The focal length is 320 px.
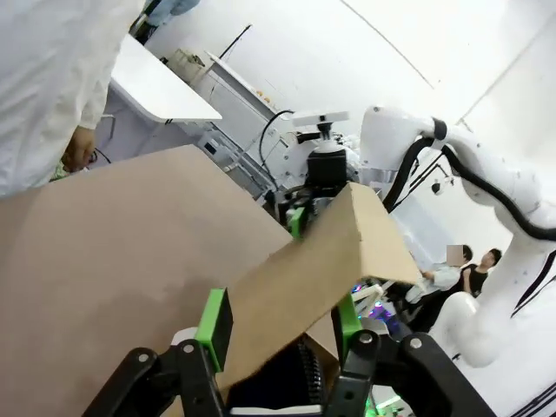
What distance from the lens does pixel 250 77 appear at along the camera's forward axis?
3.558 meters

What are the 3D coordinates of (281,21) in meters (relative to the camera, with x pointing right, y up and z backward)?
(0.041, 2.310, -3.313)

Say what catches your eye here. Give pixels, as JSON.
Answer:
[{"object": "lid", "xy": [321, 261]}]

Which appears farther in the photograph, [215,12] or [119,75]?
[215,12]

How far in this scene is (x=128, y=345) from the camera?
0.935ft

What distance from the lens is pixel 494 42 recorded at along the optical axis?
3.146 meters

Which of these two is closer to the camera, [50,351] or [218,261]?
[50,351]

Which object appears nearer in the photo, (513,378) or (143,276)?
(143,276)

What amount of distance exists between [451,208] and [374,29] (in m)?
2.311

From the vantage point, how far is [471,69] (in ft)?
10.902

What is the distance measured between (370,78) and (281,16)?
1321mm

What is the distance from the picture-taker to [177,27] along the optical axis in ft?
11.094

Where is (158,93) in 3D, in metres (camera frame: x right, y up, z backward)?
(-0.382, 0.383, -0.907)

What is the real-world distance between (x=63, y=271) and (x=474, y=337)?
2.677ft

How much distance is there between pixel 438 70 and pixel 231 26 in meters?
2.649

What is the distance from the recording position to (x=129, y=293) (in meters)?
0.337

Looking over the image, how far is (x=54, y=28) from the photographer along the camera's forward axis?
0.697 ft

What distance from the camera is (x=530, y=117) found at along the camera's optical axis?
3458 millimetres
